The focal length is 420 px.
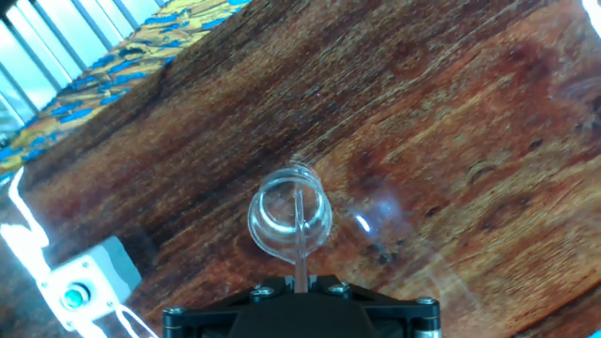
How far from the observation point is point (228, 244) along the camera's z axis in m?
0.547

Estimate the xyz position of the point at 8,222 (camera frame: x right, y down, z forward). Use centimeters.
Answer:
(-37.3, 6.1, 53.6)

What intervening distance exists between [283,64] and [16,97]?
323mm

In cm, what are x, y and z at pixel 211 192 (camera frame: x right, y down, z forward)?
(-11.7, 2.1, 53.4)

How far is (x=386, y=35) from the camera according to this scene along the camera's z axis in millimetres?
505

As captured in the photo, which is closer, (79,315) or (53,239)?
(79,315)

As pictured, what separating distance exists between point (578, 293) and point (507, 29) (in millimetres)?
360

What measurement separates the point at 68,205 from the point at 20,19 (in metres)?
0.227

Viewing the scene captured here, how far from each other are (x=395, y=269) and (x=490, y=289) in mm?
130

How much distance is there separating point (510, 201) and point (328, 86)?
274 millimetres

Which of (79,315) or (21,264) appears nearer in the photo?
(79,315)

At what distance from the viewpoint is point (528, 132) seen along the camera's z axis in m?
0.528

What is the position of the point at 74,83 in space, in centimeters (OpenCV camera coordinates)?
(-27.1, -10.8, 50.2)

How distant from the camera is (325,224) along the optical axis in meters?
0.448

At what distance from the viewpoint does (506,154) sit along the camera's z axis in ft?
1.748

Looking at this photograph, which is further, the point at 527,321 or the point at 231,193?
the point at 527,321

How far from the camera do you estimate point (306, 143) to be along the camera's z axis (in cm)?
52.6

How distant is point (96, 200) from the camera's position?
1.749 ft

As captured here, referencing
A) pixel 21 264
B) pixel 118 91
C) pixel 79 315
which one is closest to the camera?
pixel 79 315

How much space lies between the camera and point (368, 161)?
1.743 feet

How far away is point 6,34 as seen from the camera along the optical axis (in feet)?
1.632

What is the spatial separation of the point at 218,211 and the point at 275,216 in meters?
0.076

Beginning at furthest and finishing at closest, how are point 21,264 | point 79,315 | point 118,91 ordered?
point 21,264 > point 118,91 > point 79,315
